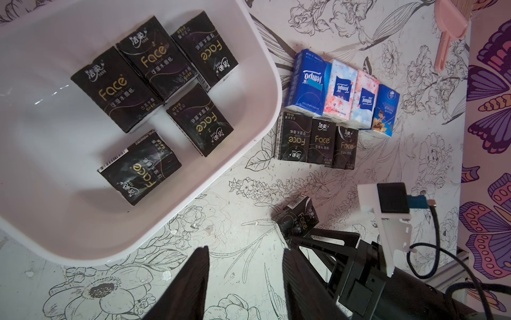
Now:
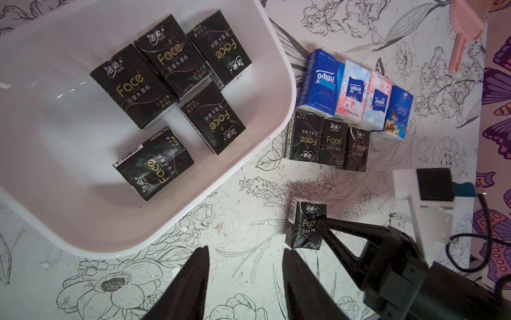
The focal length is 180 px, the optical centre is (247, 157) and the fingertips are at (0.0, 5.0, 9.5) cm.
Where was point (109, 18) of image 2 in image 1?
[88, 21]
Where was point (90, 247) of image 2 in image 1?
[76, 255]
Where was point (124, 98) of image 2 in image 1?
[107, 102]
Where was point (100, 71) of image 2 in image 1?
[81, 75]
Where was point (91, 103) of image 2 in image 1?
[73, 107]
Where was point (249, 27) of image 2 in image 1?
[234, 28]
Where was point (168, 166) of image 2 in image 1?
[154, 169]
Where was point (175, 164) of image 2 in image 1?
[162, 168]
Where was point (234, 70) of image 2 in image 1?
[221, 72]
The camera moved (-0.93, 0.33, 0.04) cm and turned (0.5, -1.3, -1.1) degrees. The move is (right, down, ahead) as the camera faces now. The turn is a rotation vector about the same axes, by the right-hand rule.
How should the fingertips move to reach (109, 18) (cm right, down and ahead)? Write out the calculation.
Match in image 1: (88, 21)
Lens distortion: small
With the camera's turn undone = (88, 21) rotated by (-0.5, 1.3, 1.1) degrees = (99, 23)
Disparity in x = 99 - 109 = -10 px
Pixels from centre = 99 - 247 = -148 px
Depth = (focal length * move right - pixels from centre * move ahead) / disparity = (180 * (-0.93) - (-148) * 0.04) / (-10) = (-167.4 - (-5.92)) / (-10) = -161.48 / (-10) = 16.1 cm
Right of the camera: about -12.3 cm
Down from the camera: about -11.7 cm
From the fingertips = (right, down, depth) - fingertips = (-12.3, -11.7, 16.1) - (0.0, 5.0, 9.5) = (-12.3, -16.7, 6.6) cm
If I closed now, would that point be between the fingertips? no
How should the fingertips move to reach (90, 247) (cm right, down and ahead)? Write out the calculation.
Match in image 1: (76, 255)
Lens distortion: small
With the camera's turn undone = (76, 255) rotated by (-0.5, 1.3, 1.1) degrees = (81, 252)
Disparity in x = 81 - 90 = -9 px, too small to triangulate
Depth by eye: about 13.9 cm
Right of the camera: about -12.2 cm
Down from the camera: about 6.6 cm
From the fingertips = (right, down, depth) - fingertips = (-12.2, 6.6, 13.9) - (0.0, 5.0, 9.5) = (-12.2, 1.6, 4.4) cm
If I closed now, would that point be between the fingertips? no
